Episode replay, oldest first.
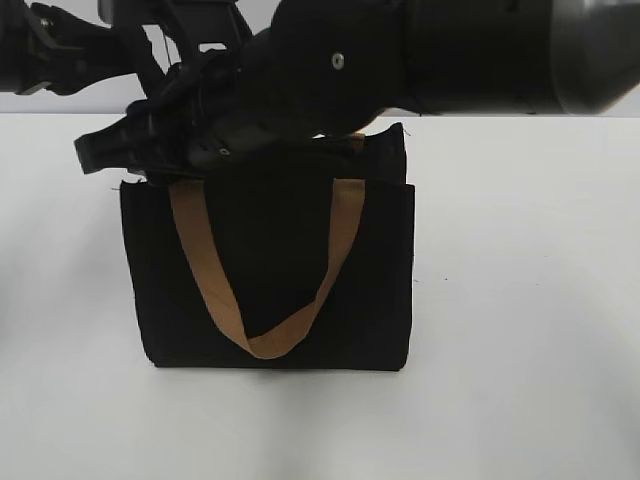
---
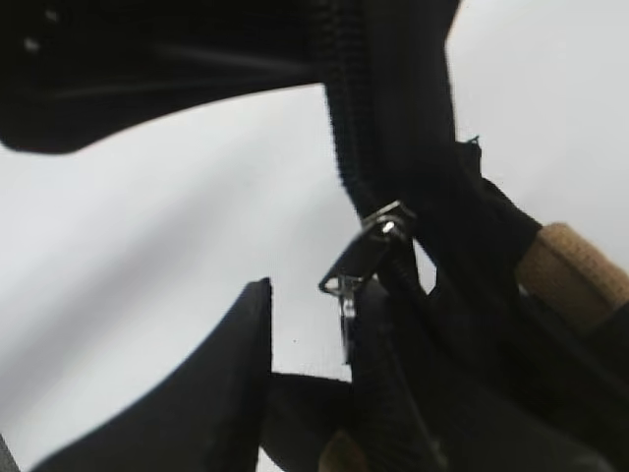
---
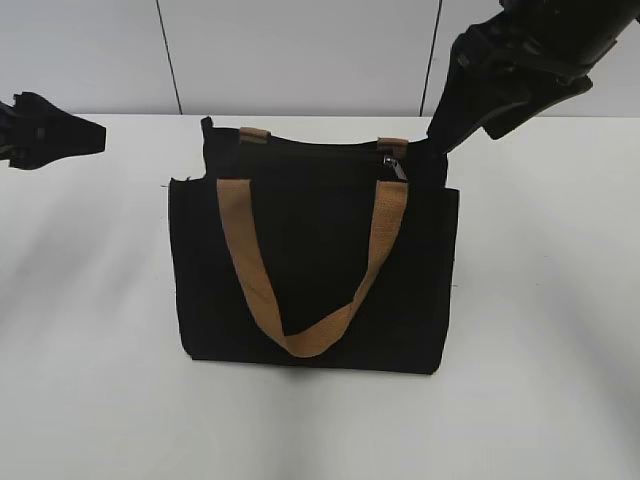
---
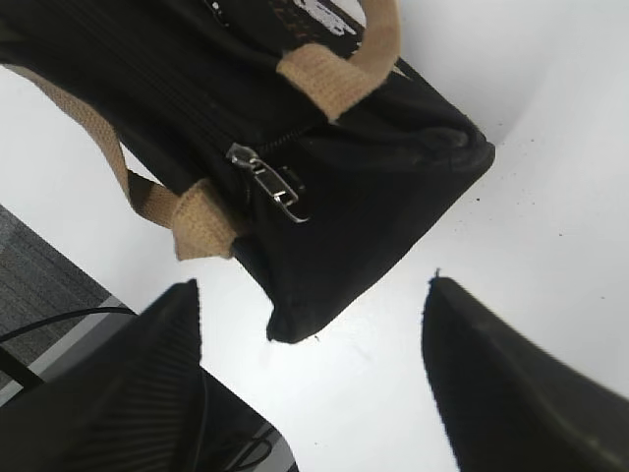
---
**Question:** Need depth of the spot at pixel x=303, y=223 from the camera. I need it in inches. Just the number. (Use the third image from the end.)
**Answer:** 14.1

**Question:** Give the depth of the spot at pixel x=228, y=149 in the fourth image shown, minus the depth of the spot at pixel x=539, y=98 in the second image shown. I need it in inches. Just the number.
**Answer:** -7.1

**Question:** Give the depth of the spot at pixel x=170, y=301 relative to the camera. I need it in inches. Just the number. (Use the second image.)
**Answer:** 14.1

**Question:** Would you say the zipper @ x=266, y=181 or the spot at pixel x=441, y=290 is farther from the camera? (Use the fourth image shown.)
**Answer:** zipper @ x=266, y=181

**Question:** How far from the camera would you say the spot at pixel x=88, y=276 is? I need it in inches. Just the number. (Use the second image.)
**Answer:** 15.3

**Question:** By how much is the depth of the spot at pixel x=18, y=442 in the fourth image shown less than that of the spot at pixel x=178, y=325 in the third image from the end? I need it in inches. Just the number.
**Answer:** 11.3

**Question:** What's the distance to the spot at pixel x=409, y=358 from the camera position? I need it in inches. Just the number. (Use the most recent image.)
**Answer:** 13.5

